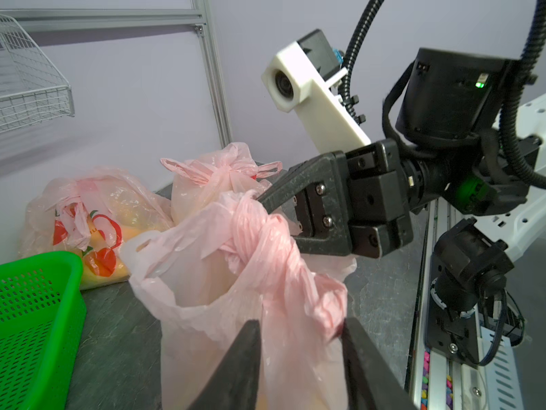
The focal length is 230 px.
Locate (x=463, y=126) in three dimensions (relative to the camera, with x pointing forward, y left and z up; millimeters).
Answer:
(143, -130, 50)

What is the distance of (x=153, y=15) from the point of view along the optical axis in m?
0.587

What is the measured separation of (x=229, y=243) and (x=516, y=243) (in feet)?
1.161

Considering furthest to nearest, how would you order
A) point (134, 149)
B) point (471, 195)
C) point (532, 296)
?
point (134, 149) > point (532, 296) > point (471, 195)

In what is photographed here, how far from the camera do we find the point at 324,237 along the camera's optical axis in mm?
140

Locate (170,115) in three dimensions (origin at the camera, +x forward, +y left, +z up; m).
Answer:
(0.727, 0.306, 0.252)

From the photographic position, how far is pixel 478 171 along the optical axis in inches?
6.46

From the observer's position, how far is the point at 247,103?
793mm

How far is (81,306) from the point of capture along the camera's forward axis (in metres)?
0.397

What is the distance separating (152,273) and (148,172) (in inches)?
26.43

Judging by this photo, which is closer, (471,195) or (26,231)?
(471,195)

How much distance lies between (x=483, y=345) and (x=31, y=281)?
0.716 metres

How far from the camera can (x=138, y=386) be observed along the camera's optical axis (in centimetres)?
34.0

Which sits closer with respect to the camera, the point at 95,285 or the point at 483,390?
the point at 483,390

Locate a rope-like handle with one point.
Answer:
(263, 234)

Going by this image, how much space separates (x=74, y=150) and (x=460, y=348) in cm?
82.4

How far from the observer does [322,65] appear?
14.4 centimetres

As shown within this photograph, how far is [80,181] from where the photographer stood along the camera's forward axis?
47.0 centimetres
